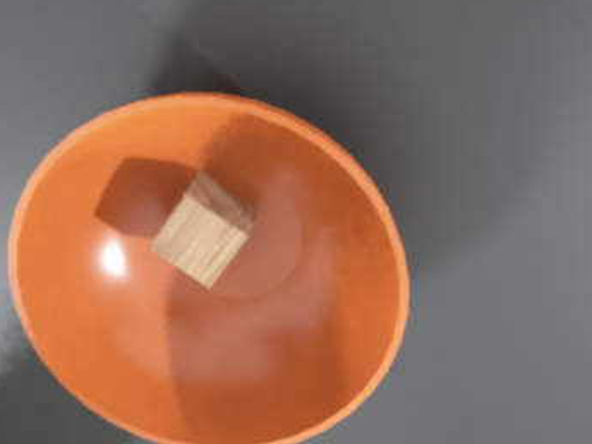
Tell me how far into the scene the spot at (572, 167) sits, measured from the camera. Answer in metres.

0.335 m

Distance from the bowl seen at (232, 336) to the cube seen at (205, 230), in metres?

0.064 m

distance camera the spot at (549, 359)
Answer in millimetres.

370 mm

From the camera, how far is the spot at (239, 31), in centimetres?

33.0 cm

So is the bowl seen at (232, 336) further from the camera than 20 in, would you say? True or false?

False

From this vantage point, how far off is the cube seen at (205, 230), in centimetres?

32.7 cm

